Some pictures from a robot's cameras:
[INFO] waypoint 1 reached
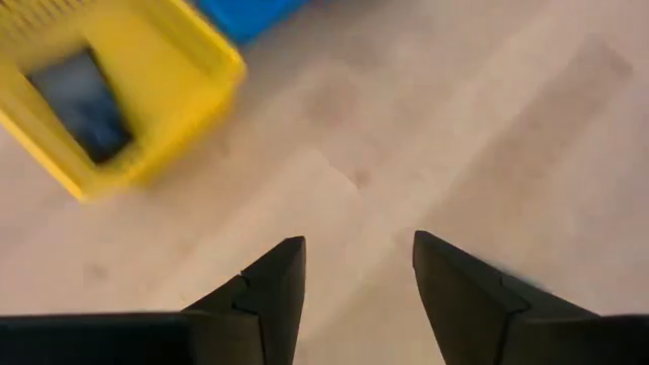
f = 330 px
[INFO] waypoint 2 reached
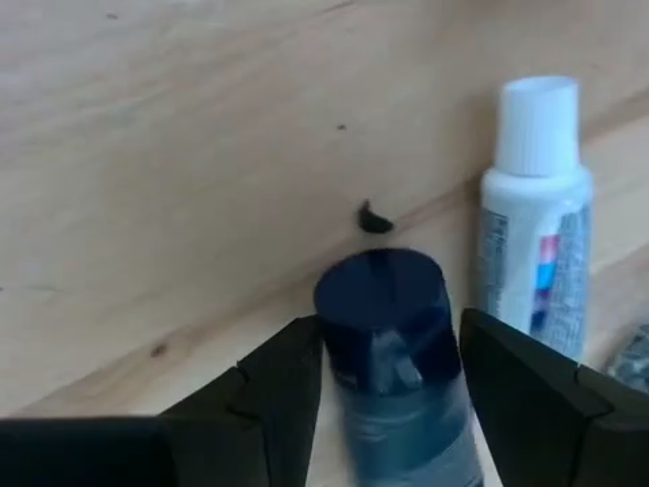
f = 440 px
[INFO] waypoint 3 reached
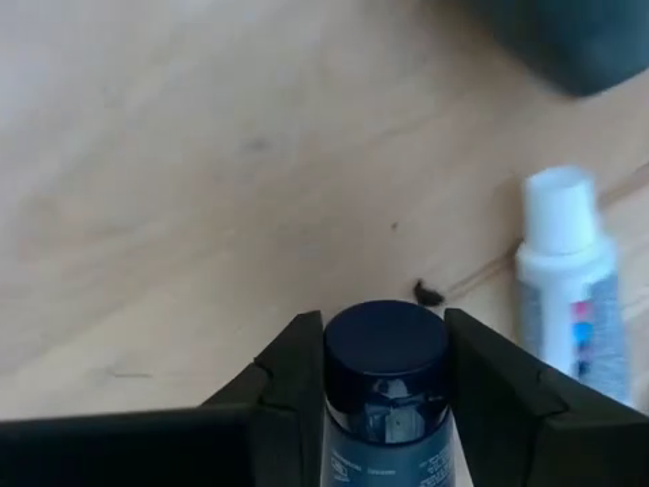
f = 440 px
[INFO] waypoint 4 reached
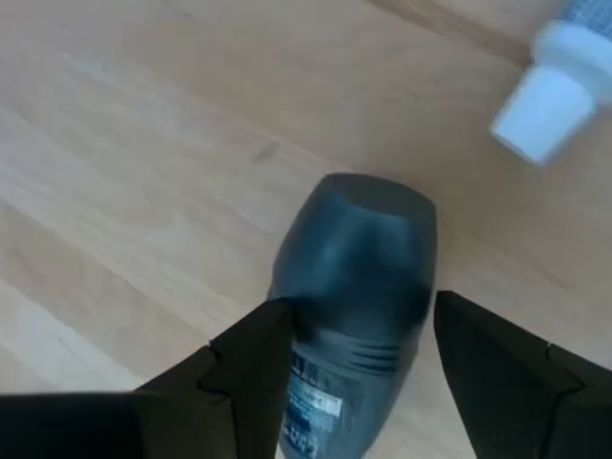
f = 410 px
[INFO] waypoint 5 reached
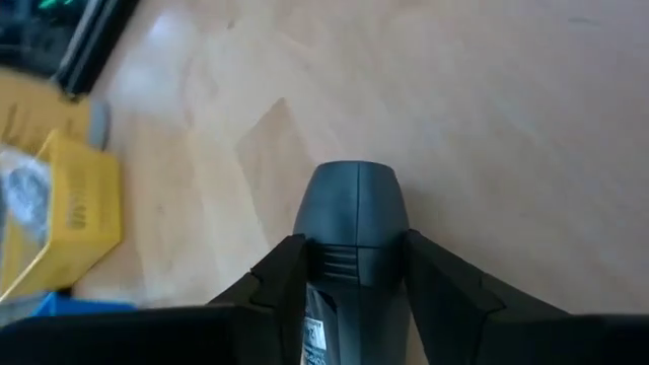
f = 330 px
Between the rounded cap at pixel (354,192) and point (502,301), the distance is 4.7 centimetres.
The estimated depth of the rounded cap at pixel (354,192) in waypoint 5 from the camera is 9.7 centimetres.
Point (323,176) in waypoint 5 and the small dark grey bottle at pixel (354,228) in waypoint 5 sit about 2.1 centimetres from each other.
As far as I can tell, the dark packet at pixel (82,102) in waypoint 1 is 20.9 centimetres from the camera.
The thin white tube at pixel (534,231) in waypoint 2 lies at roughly 9.7 centimetres from the camera.
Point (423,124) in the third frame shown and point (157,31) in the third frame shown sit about 6.7 centimetres from each other.
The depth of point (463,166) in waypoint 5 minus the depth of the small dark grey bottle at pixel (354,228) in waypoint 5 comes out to 2.6 centimetres.
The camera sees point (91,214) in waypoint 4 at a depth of 18.5 centimetres.
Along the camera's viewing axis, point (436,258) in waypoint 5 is 8.4 centimetres out.
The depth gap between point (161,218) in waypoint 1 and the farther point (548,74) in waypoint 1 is 5.0 centimetres.
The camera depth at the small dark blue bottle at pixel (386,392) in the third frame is 8.1 centimetres.
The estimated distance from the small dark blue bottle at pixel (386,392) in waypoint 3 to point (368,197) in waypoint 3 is 5.4 centimetres.
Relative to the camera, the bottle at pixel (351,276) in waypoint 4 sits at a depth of 9.9 centimetres.
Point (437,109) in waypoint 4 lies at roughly 11.7 centimetres from the camera.
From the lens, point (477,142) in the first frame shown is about 25.1 centimetres away.
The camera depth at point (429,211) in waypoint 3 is 12.0 centimetres.
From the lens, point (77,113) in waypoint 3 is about 10.2 centimetres away.
